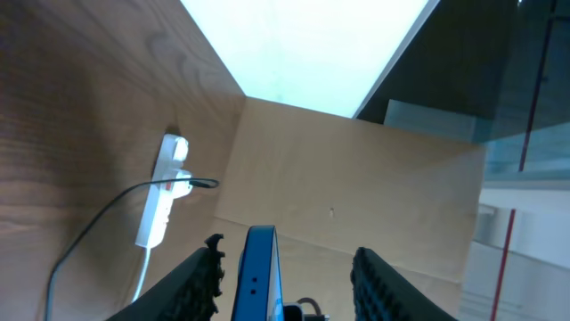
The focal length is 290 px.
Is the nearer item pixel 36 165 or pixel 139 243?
pixel 36 165

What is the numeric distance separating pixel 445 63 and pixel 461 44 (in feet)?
0.23

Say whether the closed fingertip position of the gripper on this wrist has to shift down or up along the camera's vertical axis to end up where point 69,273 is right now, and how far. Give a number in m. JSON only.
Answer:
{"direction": "down", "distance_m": 0.112}

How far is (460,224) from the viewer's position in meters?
0.83

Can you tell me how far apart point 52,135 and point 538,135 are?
3.41 m

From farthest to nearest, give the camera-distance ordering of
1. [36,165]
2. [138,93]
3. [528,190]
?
[528,190], [138,93], [36,165]

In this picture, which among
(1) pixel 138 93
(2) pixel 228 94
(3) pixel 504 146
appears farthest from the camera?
(3) pixel 504 146

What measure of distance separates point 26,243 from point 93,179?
98 mm

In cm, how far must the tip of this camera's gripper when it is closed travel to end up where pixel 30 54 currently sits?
30.9

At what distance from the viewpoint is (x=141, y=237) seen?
19.90 inches

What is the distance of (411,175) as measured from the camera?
86.7 centimetres

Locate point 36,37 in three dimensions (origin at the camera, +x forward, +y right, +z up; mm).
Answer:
(259, -227, 111)

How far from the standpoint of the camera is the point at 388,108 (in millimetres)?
929

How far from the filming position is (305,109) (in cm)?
93.2

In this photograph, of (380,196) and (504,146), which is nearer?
(380,196)

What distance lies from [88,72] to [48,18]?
67 millimetres

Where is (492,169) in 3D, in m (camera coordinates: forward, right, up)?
(2.805, 2.004, -0.089)

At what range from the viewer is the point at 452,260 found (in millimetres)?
826

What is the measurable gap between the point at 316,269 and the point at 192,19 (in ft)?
2.40

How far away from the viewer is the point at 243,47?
1.932 feet

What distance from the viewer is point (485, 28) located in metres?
0.84

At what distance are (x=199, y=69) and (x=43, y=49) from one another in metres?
0.34

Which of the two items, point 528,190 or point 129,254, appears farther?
point 528,190

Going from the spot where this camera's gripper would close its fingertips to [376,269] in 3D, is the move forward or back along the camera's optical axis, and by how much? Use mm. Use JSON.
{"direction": "back", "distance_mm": 18}

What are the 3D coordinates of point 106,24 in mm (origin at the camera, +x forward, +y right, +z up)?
(330, -209, 157)

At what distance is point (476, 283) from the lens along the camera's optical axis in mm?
2694

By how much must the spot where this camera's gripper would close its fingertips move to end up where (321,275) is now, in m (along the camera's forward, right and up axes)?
(0.775, 0.105, -0.311)
